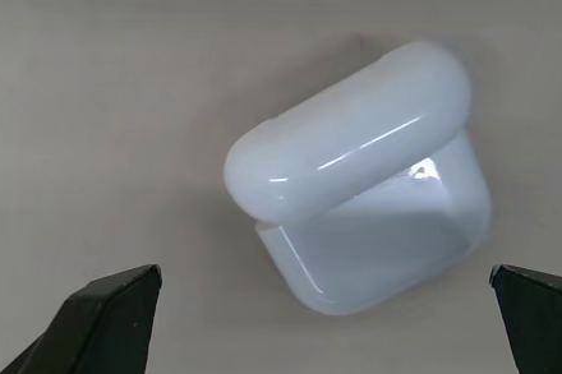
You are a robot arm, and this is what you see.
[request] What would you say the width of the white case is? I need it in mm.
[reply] The breadth of the white case is about 46 mm.
